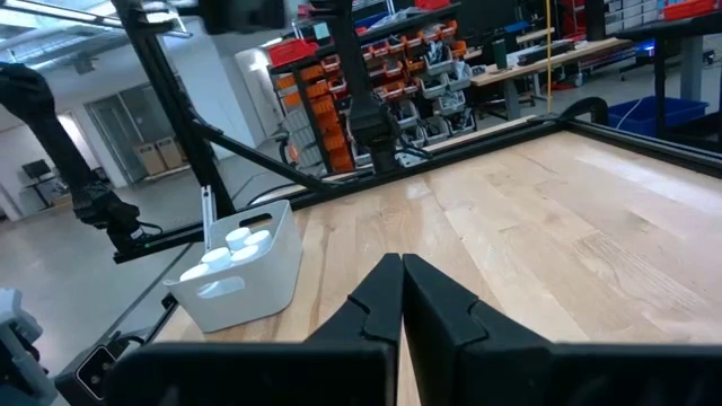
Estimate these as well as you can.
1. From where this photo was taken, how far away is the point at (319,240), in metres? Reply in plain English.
Seen from the camera, the point at (319,240) lies at a depth of 0.614 m.
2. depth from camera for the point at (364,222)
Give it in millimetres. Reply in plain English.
Seen from the camera, the point at (364,222) lies at a depth of 626 mm.
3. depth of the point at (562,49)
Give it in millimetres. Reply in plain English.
From the viewpoint of this photo, the point at (562,49) is 2406 mm away.
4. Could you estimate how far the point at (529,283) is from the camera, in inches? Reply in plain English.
The point at (529,283) sits 14.3 in from the camera.
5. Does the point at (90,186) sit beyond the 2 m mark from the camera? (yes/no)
no
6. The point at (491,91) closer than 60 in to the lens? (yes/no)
no
